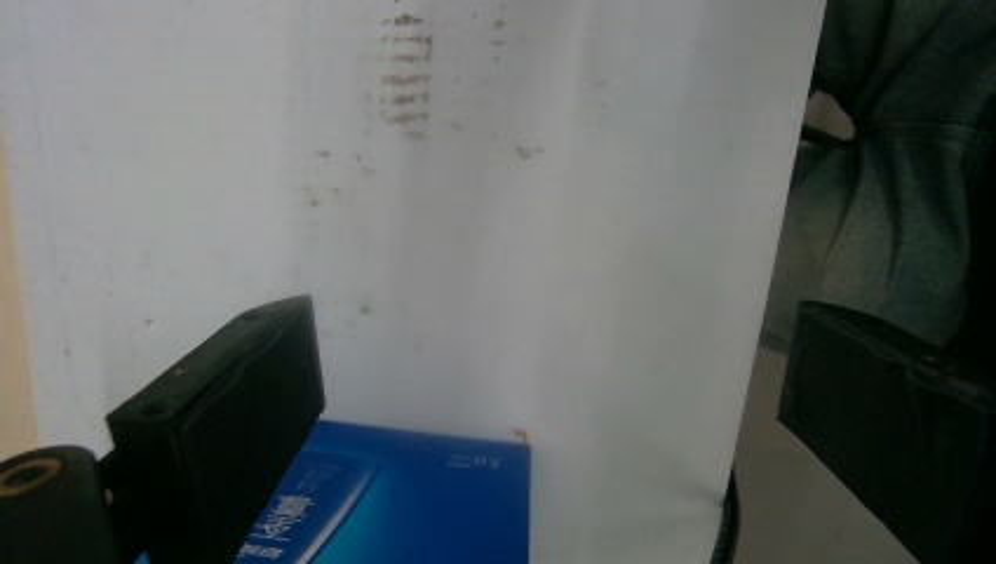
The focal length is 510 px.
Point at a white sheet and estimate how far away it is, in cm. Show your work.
Pixel: (564, 236)
Endpoints: (24, 282), (769, 282)
Size in pixels = 769 − 24 = 745 px
Physical size ≈ 49.9 cm
Distance from the camera = focal length × physical size / size in pixels = 510 × 49.9 / 745 = 34.2 cm
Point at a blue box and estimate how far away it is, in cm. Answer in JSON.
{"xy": [412, 494], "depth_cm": 28.6}
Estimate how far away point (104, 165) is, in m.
0.329
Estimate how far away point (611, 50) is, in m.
0.297
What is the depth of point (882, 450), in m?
0.072
